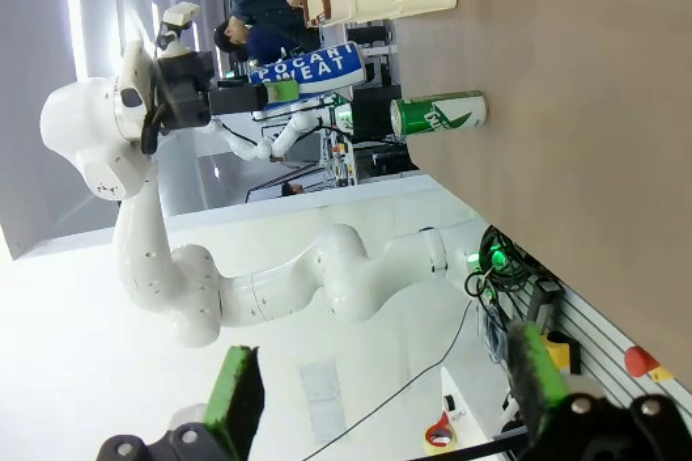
real length of the can?
It measures roughly 13.7 cm.
